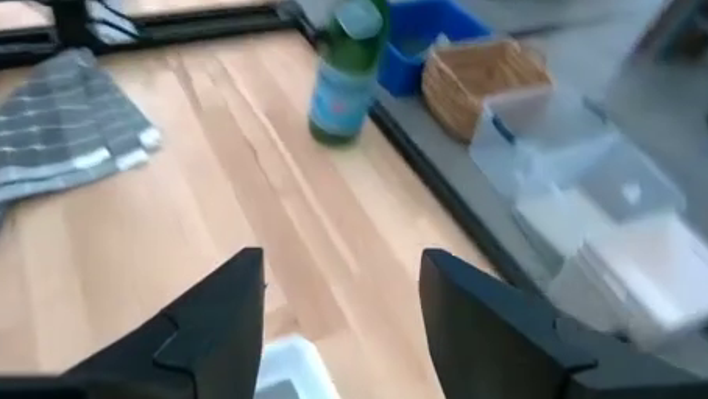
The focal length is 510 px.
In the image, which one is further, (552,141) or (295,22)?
(552,141)

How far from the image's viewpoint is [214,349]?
0.065 m

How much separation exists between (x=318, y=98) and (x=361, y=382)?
0.351 meters

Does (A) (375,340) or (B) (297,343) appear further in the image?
(A) (375,340)

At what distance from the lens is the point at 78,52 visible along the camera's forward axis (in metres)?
0.704

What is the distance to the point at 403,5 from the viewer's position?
2872mm

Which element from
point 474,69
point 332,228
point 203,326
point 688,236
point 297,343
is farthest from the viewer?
point 474,69

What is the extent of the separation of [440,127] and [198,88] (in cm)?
168.4

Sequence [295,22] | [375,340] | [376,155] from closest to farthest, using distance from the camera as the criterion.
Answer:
[375,340] < [376,155] < [295,22]

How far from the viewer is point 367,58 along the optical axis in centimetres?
60.2

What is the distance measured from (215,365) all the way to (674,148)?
294.2 centimetres

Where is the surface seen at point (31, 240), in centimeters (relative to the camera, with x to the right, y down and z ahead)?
(-33.8, 4.4, 50.1)

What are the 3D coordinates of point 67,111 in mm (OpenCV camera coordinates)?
(-375, -116, 627)

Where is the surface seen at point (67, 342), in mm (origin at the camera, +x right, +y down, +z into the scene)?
(-262, 131, 442)

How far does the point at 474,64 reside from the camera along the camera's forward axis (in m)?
2.410

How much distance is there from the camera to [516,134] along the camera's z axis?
2003 millimetres

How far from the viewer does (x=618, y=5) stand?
3.640 m

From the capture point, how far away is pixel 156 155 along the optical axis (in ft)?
2.032

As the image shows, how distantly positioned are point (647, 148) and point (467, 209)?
2256mm

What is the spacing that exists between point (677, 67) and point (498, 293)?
3.680 m

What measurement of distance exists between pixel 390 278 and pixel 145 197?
0.972ft

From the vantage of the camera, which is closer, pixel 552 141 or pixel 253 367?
pixel 253 367

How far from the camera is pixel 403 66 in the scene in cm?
223.7
